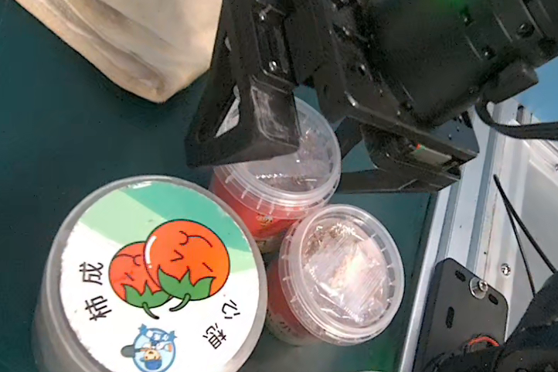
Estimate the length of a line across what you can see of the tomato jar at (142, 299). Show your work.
True span ≈ 8.0 cm
Opposite edges: (43, 278), (261, 326)
Span in the image = √((261 - 43)² + (326 - 278)²) = 223 px
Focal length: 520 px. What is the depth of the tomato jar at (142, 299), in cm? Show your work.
Depth = focal length · true span / span in the image = 520 · 8.0 / 223 = 18.7 cm
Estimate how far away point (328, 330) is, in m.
0.26
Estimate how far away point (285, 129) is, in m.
0.20
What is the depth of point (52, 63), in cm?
28.9
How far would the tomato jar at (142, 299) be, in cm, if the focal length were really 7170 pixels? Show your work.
Depth = focal length · true span / span in the image = 7170 · 8.0 / 223 = 257.2 cm
